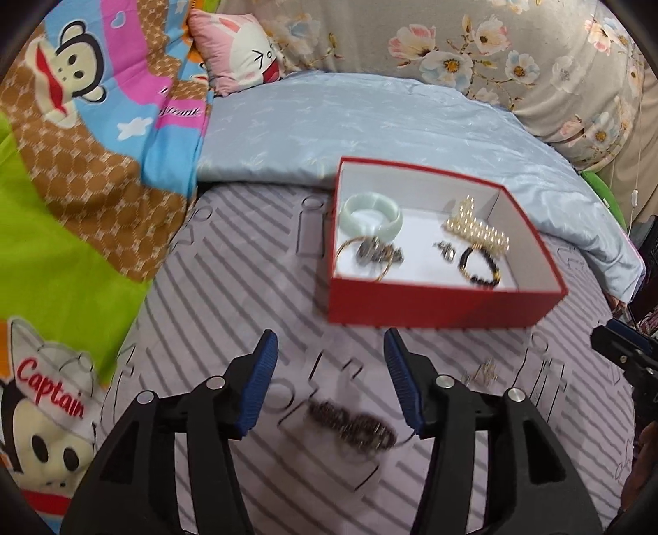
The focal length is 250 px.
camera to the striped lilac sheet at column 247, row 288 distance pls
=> 22.4cm.
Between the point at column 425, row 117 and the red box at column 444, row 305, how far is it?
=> 57.3cm.
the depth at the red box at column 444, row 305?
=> 17.5cm.
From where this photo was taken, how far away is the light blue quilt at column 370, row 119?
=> 45.3cm.
